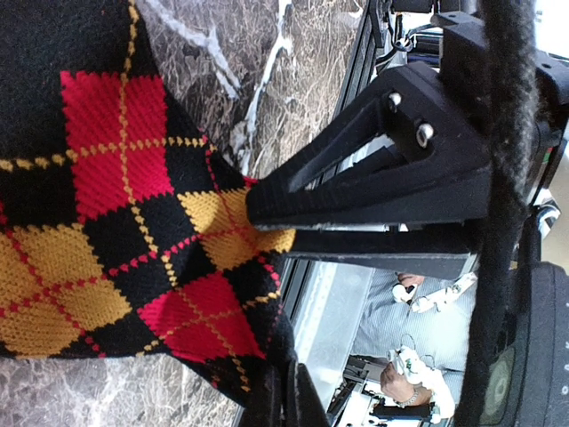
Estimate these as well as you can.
**Question:** How far away from the viewer does the surface at (72, 155) sit, in mm? No need to be exact.
**Answer:** 57

**Question:** How far away from the viewer does the surface at (222, 282) sit, in mm? No need to be exact.
**Answer:** 98

**Question:** How far away from the viewer does the surface at (349, 28) sit, in mm? No need to be exact.
**Answer:** 236

**Question:** How far away from the viewer does the surface at (45, 140) sit, in mm? No need to be exact.
**Answer:** 50

**Question:** How far away from the viewer does the surface at (482, 130) sit, in mm? No need to be exact.
**Answer:** 78

